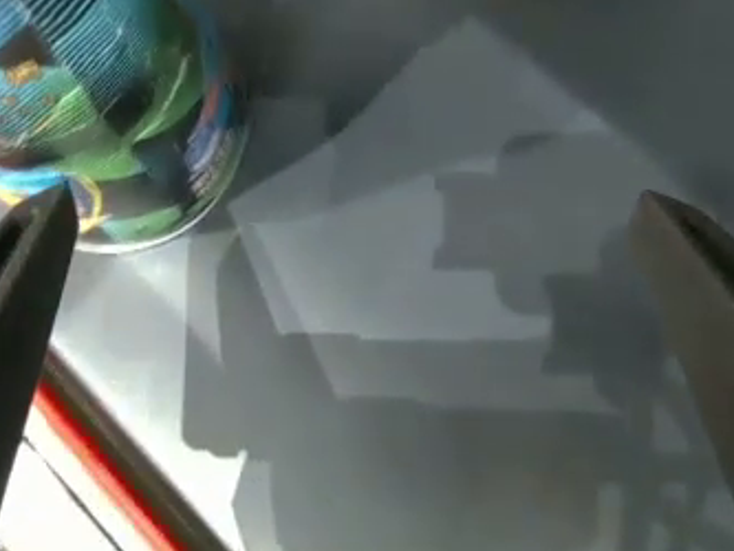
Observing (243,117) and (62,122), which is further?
(243,117)

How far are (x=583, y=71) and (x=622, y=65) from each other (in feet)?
0.037

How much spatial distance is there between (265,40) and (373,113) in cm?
3.9

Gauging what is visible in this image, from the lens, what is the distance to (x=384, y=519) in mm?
181

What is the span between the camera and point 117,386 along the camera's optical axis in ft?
0.605

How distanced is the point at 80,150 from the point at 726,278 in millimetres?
101

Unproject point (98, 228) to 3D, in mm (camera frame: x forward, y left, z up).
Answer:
(157, 61, 11)

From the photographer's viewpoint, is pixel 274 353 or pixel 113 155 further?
pixel 274 353

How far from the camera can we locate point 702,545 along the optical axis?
7.23 inches

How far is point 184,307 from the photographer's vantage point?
18.9 centimetres

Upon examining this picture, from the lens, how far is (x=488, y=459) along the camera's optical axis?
185 millimetres

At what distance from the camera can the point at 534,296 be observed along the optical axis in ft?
0.635

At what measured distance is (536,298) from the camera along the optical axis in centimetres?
19.4

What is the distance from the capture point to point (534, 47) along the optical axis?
0.207m

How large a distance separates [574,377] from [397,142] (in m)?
0.078

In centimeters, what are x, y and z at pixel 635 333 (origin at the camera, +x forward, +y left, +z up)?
(19.3, -6.9, -1.5)

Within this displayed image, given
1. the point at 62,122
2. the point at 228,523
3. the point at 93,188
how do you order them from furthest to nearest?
the point at 228,523
the point at 93,188
the point at 62,122

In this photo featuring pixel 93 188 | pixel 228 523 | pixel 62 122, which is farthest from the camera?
pixel 228 523

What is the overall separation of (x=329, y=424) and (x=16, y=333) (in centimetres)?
10.2

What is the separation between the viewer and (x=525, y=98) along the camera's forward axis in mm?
204

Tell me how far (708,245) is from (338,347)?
3.93 inches

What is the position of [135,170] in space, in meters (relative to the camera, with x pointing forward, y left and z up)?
(0.134, 0.045, 0.020)

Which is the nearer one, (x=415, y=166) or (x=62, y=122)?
(x=62, y=122)
